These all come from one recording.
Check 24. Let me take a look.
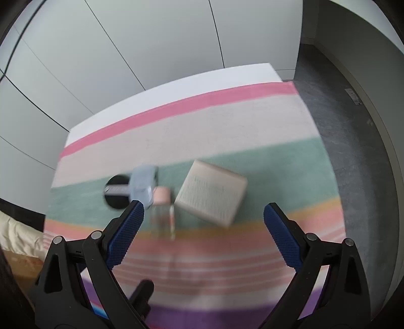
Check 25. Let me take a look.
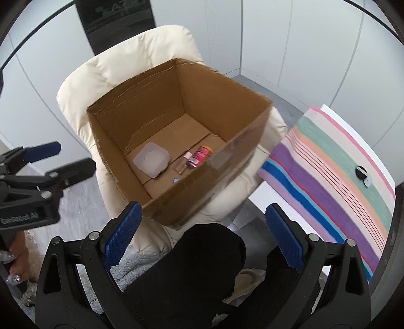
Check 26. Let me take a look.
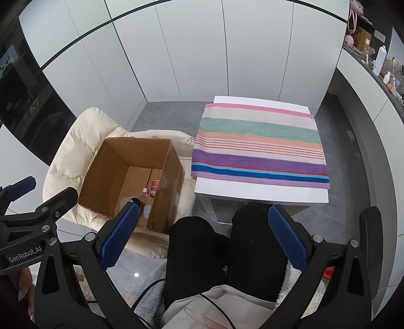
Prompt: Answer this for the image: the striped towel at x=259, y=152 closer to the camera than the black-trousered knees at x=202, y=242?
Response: No.

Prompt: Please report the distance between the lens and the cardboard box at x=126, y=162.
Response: 65.2 centimeters.

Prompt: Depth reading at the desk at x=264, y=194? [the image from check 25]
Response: 33.1 centimeters.

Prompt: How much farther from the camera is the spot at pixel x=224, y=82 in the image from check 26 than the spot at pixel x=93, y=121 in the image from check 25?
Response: 92.2 centimeters.

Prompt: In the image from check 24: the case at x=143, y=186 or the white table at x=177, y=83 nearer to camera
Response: The case.

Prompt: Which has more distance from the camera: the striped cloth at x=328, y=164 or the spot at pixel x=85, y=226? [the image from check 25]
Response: The spot at pixel x=85, y=226.

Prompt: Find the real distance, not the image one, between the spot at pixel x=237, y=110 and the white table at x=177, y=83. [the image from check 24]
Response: 13.4 centimeters.

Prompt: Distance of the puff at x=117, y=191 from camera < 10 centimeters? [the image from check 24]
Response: No.

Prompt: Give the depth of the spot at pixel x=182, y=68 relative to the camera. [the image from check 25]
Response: 36.2 centimeters.

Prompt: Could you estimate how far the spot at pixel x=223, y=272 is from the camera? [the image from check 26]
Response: 35.3 centimeters.

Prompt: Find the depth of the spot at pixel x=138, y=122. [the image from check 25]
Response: 42.6 centimeters.

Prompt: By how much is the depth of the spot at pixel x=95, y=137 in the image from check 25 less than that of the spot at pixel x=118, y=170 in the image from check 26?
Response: 39.1 centimeters.

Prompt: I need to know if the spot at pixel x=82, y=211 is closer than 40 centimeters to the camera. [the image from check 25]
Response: No.

